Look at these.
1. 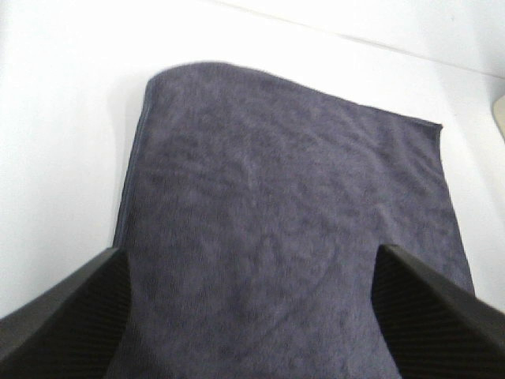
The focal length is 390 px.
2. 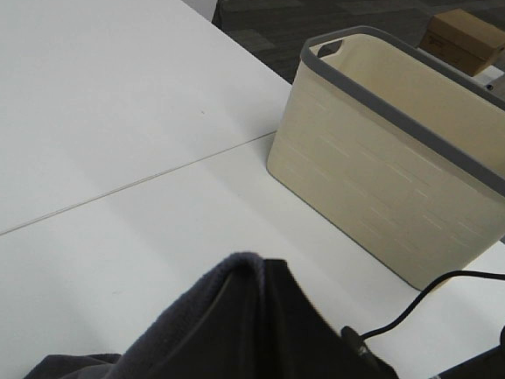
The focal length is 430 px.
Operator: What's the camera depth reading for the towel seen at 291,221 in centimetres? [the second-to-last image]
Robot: About 33 cm.
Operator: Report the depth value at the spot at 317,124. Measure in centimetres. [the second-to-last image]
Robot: 39 cm, roughly.
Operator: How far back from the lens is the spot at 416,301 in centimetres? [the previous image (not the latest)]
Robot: Around 10 cm.
